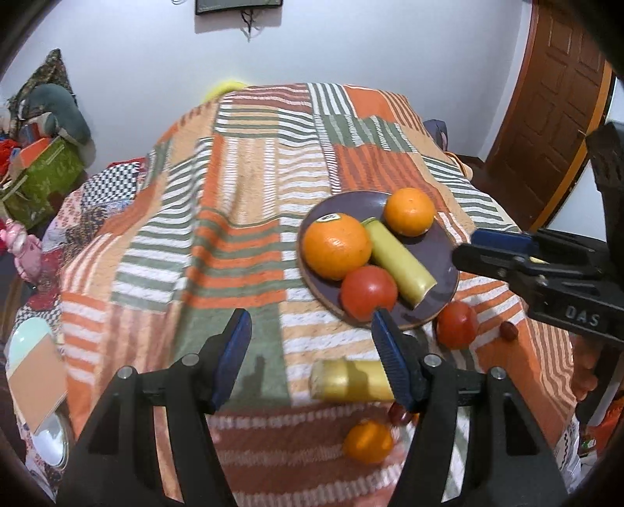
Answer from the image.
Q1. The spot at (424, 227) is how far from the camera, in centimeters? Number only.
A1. 26.6

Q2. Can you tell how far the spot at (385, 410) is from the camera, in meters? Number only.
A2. 0.165

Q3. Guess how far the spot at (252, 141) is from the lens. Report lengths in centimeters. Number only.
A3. 38.2

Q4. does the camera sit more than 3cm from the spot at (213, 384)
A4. yes

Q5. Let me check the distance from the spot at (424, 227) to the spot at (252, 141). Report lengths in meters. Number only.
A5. 0.314

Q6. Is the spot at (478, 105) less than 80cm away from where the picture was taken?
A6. no

